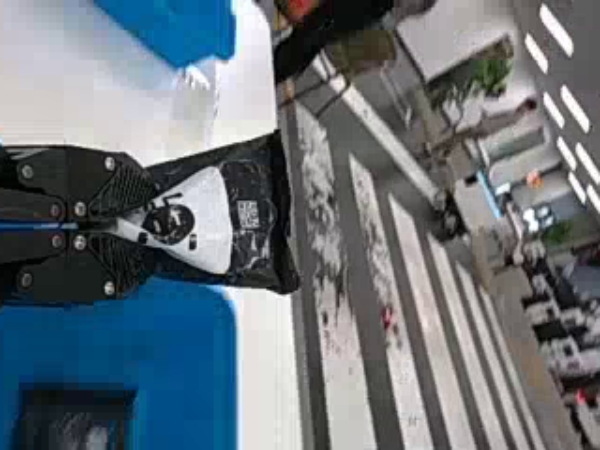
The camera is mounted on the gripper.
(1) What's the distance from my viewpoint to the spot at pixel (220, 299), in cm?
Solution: That's 31.2 cm.
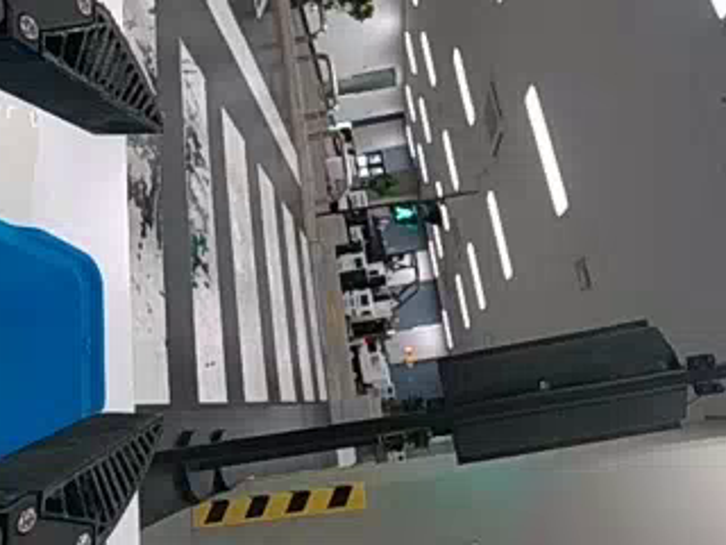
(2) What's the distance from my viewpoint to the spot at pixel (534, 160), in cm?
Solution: That's 454.6 cm.
